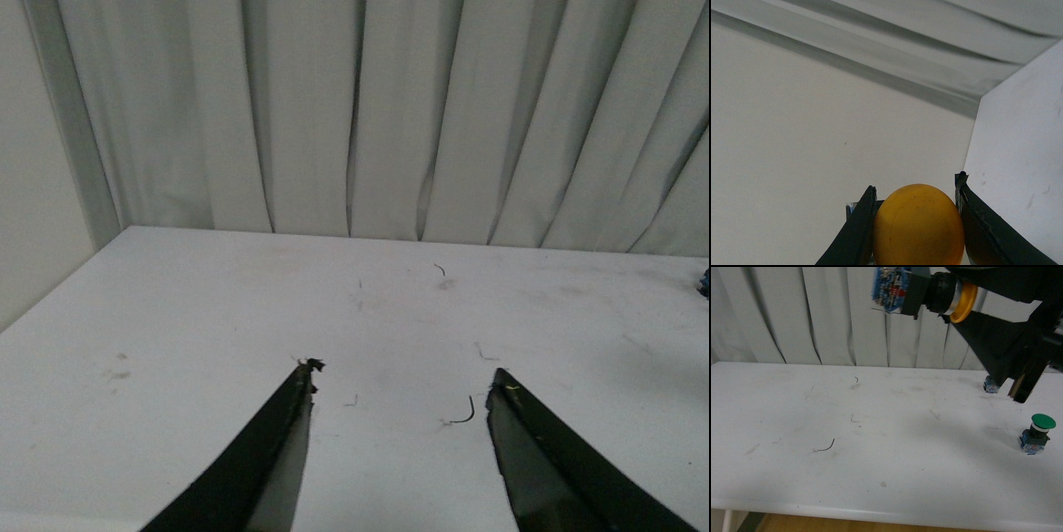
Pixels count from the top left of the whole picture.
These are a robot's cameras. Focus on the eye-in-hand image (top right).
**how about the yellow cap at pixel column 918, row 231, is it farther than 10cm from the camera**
no

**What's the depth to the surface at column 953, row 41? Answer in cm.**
60.1

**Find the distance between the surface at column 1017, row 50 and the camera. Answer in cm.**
57.5

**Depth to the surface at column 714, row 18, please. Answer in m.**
0.858

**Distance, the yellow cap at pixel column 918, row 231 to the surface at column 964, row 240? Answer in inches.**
0.8

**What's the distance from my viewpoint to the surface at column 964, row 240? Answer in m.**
0.087

